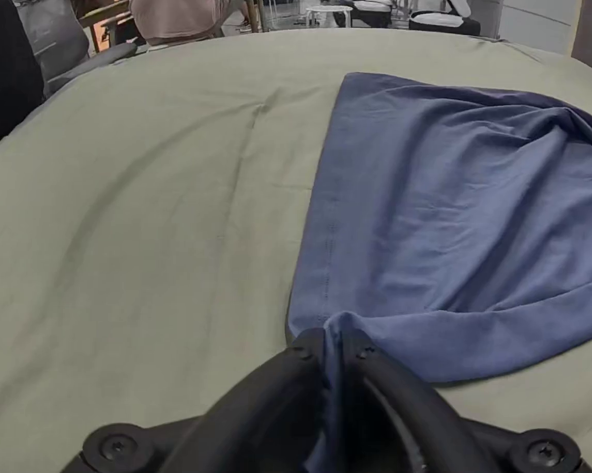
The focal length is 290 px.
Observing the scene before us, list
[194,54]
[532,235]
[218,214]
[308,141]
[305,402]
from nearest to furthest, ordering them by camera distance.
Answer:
1. [305,402]
2. [532,235]
3. [218,214]
4. [308,141]
5. [194,54]

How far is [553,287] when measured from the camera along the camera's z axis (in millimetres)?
137

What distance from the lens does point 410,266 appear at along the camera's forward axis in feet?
0.568

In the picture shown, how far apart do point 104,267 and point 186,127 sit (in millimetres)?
206

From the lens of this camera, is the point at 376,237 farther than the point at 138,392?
Yes

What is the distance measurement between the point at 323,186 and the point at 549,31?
3604mm

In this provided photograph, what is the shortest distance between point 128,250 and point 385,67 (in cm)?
48.0

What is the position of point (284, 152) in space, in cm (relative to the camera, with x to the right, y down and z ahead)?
(-1.2, -7.9, 27.2)

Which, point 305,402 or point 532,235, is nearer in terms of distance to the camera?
point 305,402

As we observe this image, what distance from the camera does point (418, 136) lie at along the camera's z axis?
0.852ft

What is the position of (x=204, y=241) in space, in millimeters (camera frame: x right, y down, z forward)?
(-66, 4, 207)

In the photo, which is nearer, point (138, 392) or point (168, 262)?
point (138, 392)

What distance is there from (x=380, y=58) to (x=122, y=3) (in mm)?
1808

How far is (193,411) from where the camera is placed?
13.1 centimetres

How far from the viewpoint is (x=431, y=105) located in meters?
0.293

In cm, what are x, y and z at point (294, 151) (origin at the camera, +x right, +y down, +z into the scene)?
(-0.2, -8.1, 27.2)

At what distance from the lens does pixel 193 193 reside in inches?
9.58

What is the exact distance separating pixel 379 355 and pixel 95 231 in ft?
0.818

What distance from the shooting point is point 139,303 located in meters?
0.176

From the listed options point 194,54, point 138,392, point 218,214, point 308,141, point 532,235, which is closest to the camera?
point 138,392

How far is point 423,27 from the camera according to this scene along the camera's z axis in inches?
83.44

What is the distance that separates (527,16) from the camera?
1721 mm

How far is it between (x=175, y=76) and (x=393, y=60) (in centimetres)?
43.8
